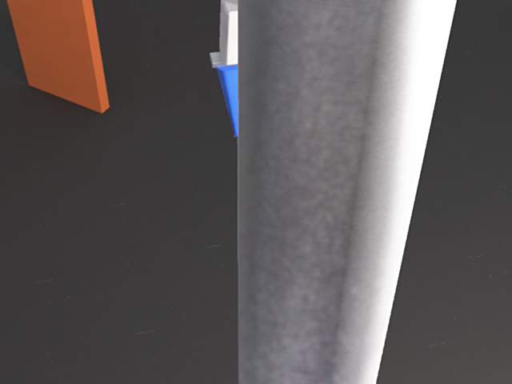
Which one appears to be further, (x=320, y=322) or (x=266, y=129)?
(x=320, y=322)

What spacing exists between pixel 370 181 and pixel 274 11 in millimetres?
69

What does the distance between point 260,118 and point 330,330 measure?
0.333ft

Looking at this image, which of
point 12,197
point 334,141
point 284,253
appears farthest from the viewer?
point 12,197

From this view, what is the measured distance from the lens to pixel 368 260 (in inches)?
10.45

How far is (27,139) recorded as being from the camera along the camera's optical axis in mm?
2079

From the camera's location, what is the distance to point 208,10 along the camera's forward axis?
8.610ft

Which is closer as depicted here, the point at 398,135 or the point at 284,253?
the point at 398,135

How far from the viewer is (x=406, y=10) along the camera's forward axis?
0.200 metres

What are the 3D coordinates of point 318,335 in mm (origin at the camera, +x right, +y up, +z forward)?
(26, -60, 289)

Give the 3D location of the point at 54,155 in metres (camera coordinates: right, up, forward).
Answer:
(-0.591, 0.107, 2.030)

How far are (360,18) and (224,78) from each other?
0.478 metres

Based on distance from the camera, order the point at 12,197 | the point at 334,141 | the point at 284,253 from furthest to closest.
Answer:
the point at 12,197 → the point at 284,253 → the point at 334,141

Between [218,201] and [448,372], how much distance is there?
29.38 inches

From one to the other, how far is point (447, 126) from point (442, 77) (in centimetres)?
26.2

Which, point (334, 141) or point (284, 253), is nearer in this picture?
point (334, 141)

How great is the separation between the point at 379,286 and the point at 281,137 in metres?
0.086

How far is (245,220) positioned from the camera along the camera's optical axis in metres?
0.277

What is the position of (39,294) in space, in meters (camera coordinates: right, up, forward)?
(-0.523, -0.246, 1.676)

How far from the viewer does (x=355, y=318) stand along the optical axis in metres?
0.286

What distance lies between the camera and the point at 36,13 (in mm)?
2021

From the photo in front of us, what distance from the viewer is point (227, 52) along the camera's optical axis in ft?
2.100

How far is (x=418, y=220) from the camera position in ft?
6.145
